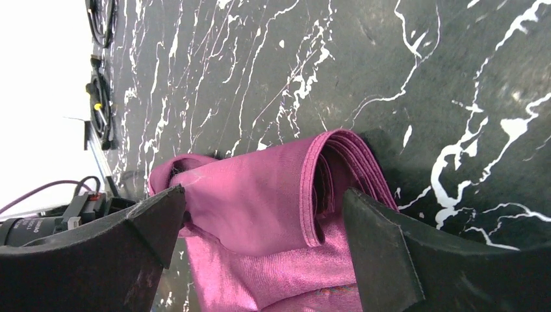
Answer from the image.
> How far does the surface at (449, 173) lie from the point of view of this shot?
That's 12.1 cm.
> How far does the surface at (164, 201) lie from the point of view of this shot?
That's 12.2 cm.
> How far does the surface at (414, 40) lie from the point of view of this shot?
That's 12.6 cm.
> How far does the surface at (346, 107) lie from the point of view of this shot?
That's 15.6 cm.
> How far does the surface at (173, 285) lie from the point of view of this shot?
That's 38.8 cm.
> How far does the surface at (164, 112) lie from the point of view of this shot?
That's 34.2 cm.
